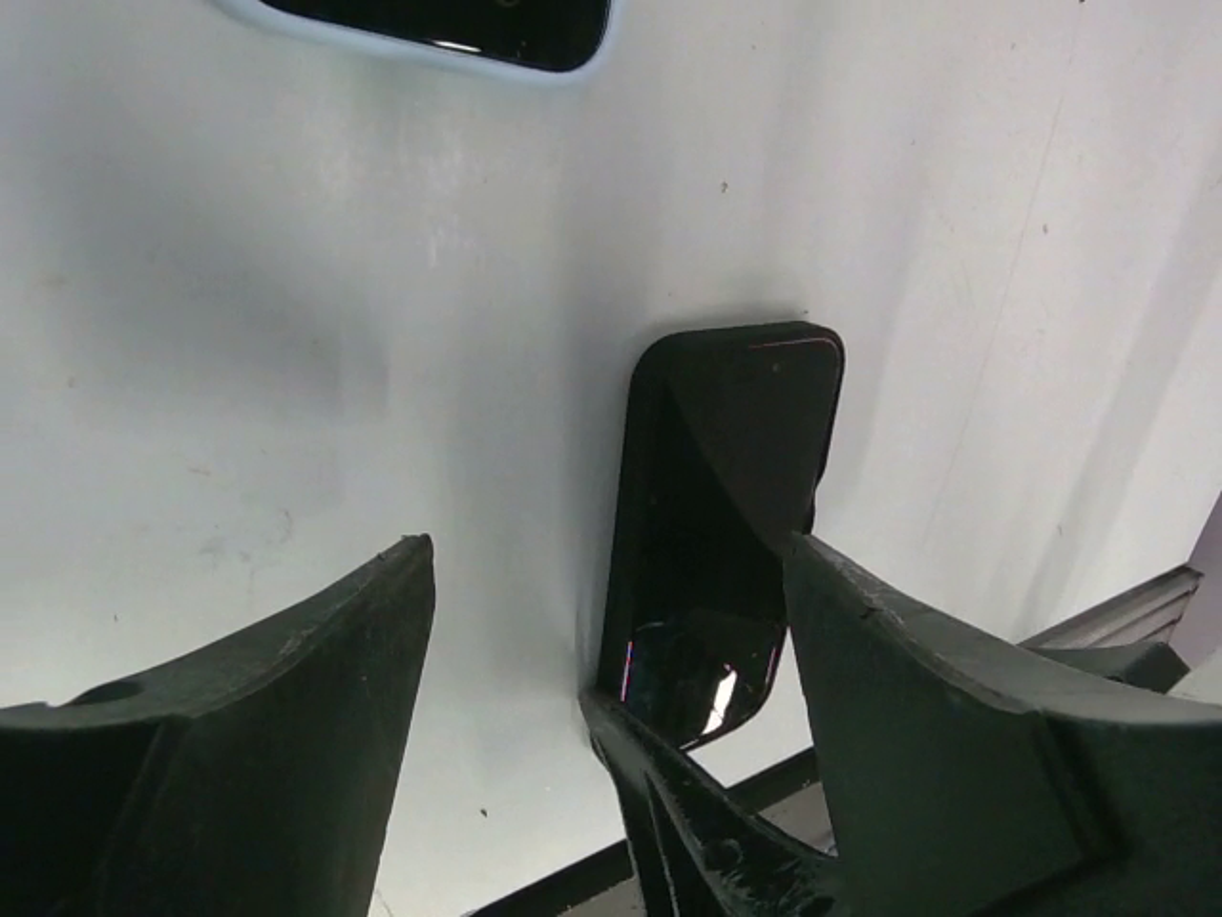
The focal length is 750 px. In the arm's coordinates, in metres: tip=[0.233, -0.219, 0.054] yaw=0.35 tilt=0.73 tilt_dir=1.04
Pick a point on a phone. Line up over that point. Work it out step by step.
Phone: pixel (548, 39)
Spot straight below the gripper: (500, 468)
Error right in the image ≈ 0.010 m
Error up in the image ≈ 0.092 m
Image right, in the arm's axes = (cos(yaw), sin(yaw)) = (cos(0.35), sin(0.35)) = (0.939, 0.343)
Image up, in the arm's axes = (-sin(yaw), cos(yaw)) = (-0.343, 0.939)
Move = error right × image right + error up × image up = 0.010 × (0.939, 0.343) + 0.092 × (-0.343, 0.939) = (-0.022, 0.090) m
New position = tip + move = (0.233, -0.219) + (-0.022, 0.090) = (0.211, -0.129) m
Length of the move = √((-0.022)² + 0.090²) = 0.093 m
Lined up already (within 0.02 m)? 0.093 ≥ 0.02, so no
